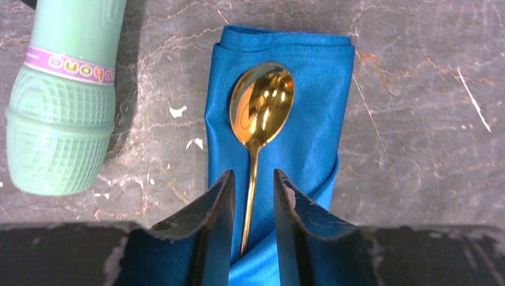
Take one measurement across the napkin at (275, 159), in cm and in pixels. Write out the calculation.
Actual size ≈ 9.0 cm
Edges: (208, 151), (337, 167)
Size in pixels = √((337 − 208)² + (167 − 151)²) = 130 px
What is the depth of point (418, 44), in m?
0.183
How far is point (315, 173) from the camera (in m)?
0.175
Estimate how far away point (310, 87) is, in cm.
15.9
